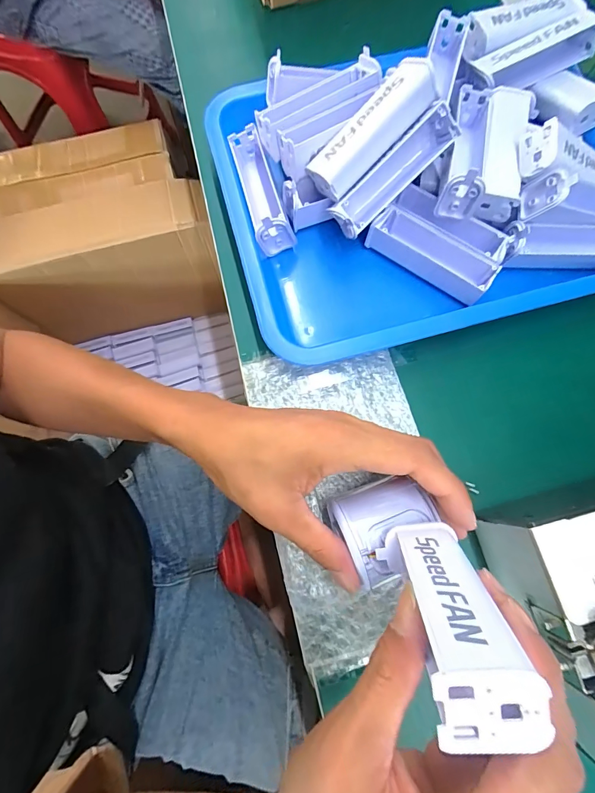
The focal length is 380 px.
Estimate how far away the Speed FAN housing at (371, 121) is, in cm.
27.8
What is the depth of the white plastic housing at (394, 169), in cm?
28.7
